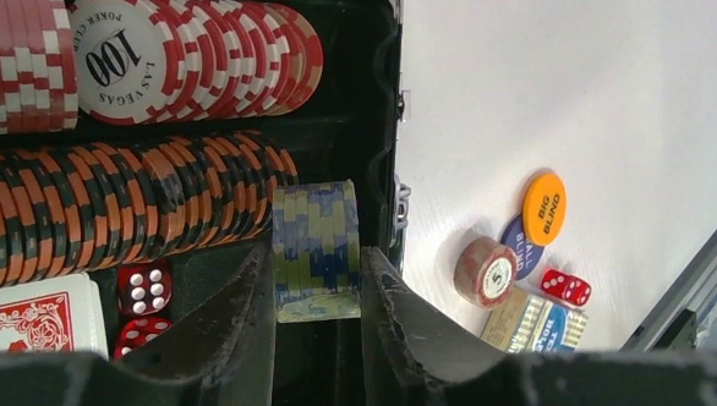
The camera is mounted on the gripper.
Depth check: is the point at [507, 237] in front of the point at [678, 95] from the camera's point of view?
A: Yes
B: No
A
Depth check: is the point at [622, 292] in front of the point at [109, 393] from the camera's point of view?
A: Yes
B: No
B
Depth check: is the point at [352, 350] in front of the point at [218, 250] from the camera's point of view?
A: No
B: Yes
A
